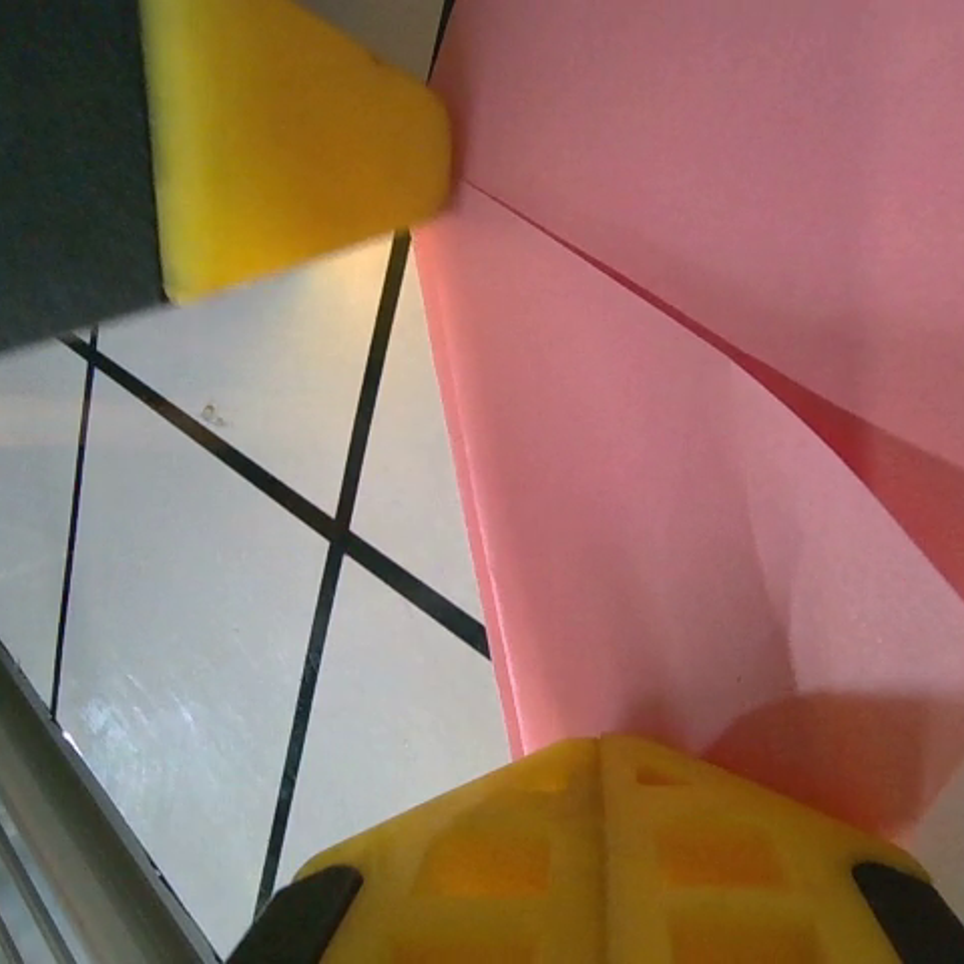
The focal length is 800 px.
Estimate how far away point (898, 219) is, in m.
0.072
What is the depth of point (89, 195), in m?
0.076
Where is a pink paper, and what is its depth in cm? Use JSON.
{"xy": [697, 587], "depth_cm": 8.5}
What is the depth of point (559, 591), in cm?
9.8
